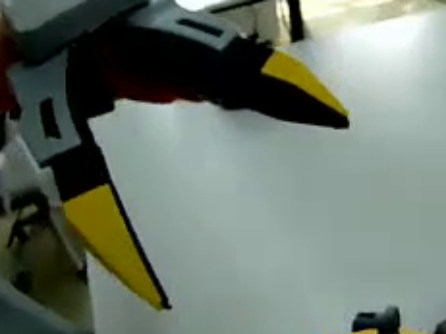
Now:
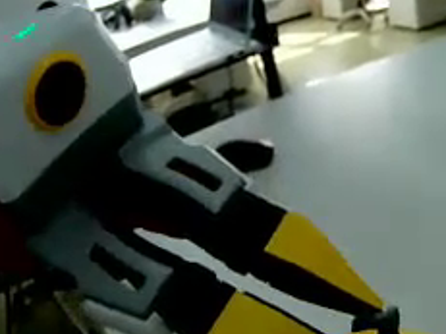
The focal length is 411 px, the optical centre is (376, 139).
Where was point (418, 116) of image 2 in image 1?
[437, 74]
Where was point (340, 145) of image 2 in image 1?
[354, 92]
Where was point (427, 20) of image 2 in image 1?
out of view
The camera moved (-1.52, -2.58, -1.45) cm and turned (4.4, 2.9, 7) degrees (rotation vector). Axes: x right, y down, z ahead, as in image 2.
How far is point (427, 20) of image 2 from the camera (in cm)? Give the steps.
In image 1: out of view, so can't triangulate
Depth ≈ 414.9 cm
